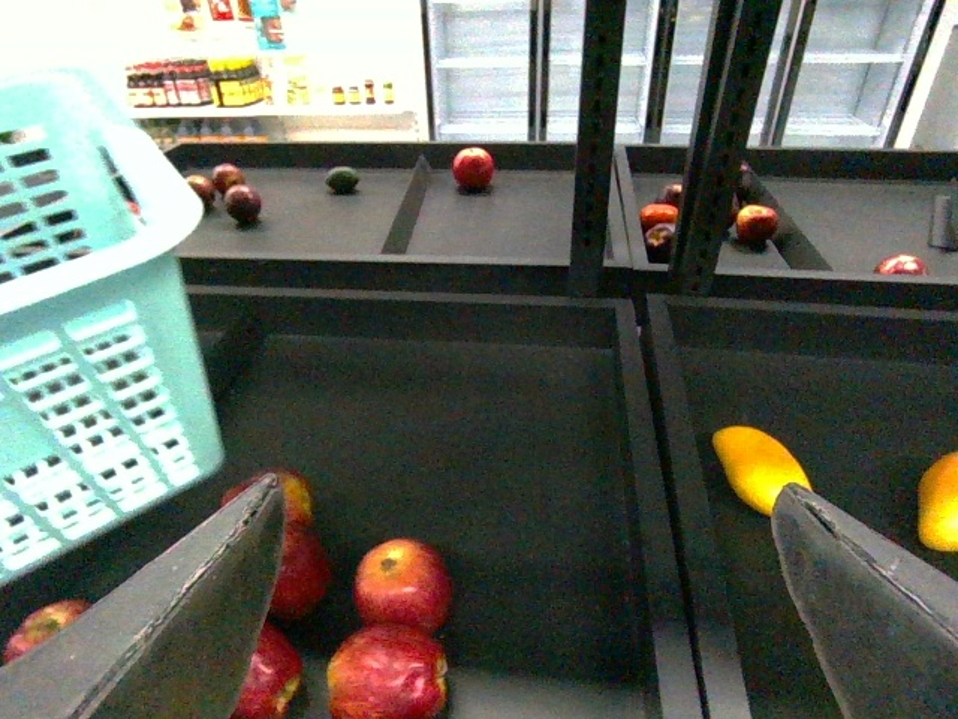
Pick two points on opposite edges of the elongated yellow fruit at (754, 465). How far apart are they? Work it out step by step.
Real size ~ 6.8 cm
Endpoints: (729, 483), (783, 446)
Size in the image = sqrt((783 - 729)**2 + (483 - 446)**2) = 65 px
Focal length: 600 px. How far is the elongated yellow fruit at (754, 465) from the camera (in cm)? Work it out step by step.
Distance from the camera = focal length * real size / size in the image = 600 * 6.8 / 65 = 62.8 cm
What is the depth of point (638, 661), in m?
0.476
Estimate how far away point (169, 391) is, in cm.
34.7
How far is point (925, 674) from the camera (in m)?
0.071
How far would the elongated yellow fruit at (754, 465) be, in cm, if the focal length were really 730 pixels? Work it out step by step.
Distance from the camera = focal length * real size / size in the image = 730 * 6.8 / 65 = 76.4 cm
